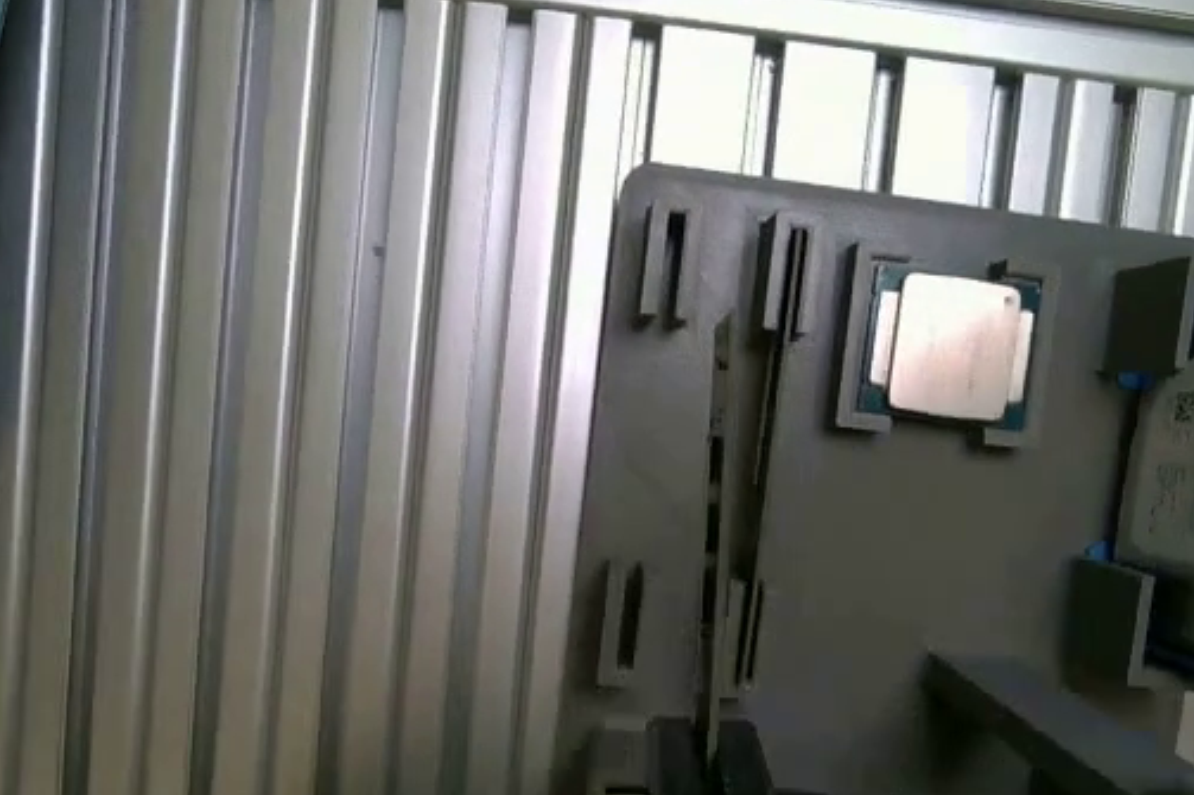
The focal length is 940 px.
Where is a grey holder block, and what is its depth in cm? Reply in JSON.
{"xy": [1154, 304], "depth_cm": 27.1}
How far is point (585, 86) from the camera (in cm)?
29.2
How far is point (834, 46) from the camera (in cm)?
29.6
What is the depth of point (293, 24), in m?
0.286
